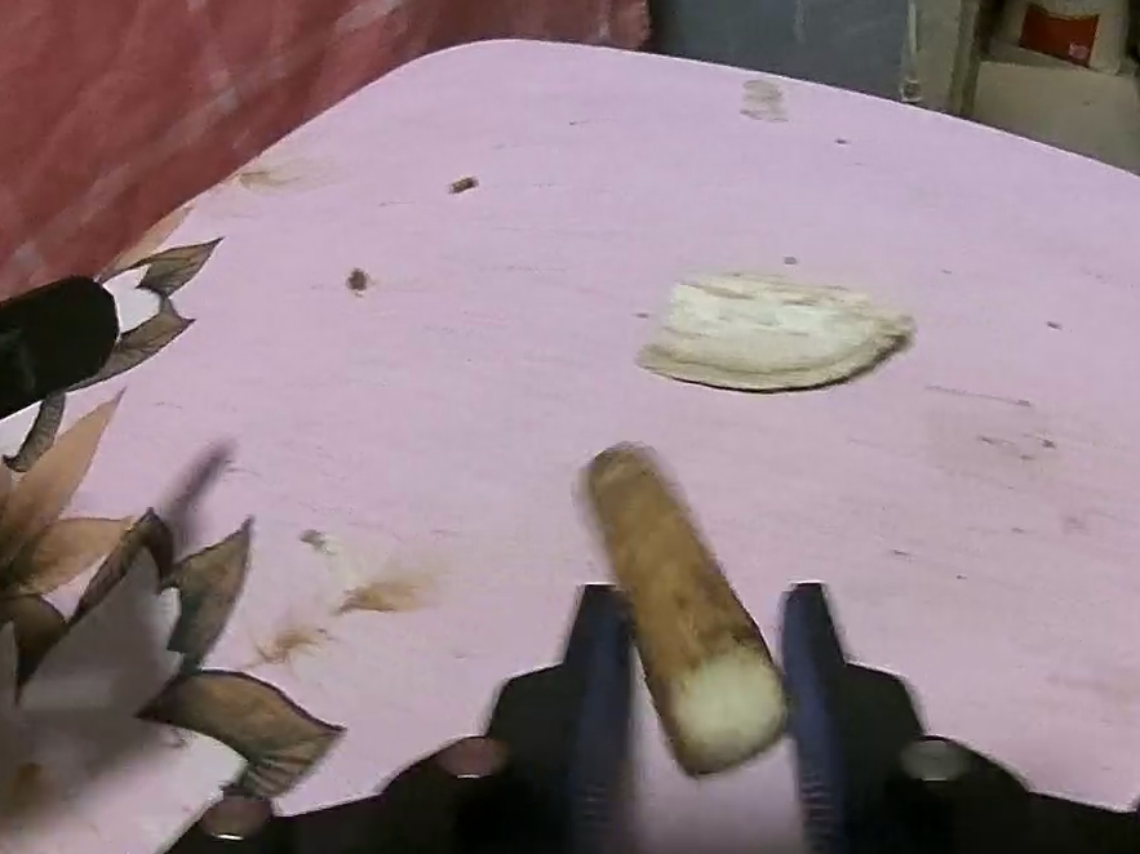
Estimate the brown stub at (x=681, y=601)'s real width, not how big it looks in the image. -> 16 millimeters.
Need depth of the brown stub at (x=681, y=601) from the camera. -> 116 millimeters.
